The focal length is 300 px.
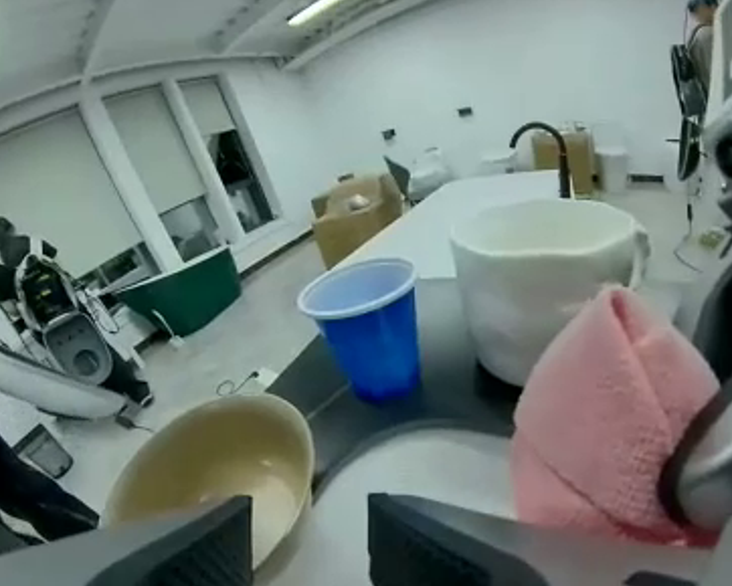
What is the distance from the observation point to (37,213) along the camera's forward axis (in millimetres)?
1877

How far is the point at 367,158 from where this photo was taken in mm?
5014

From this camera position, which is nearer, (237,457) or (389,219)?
(237,457)

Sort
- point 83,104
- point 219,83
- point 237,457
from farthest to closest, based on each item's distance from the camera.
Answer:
1. point 219,83
2. point 83,104
3. point 237,457

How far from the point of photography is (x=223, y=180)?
3756 mm

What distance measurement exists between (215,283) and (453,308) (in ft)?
9.665

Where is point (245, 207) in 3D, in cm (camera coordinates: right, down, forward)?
(-163.7, -125.4, 406.8)

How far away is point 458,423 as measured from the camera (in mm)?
175

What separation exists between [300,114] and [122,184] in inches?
120.54

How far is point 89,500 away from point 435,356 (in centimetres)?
197.6

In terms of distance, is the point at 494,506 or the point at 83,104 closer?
the point at 494,506

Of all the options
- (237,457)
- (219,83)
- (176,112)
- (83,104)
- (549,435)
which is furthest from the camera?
(219,83)

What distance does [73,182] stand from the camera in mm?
2173

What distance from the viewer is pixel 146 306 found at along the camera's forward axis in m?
2.244

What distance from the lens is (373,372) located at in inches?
7.07

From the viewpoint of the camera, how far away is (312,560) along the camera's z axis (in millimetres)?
118

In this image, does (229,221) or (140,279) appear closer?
(140,279)

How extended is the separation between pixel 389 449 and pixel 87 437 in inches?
98.88

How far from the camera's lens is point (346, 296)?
0.690ft

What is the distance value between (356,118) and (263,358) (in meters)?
4.334

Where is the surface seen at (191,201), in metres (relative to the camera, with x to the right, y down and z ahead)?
(-2.097, -1.218, 3.382)

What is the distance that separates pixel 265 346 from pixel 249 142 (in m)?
3.264

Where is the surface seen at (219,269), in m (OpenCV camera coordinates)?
(-1.446, -0.270, 2.842)
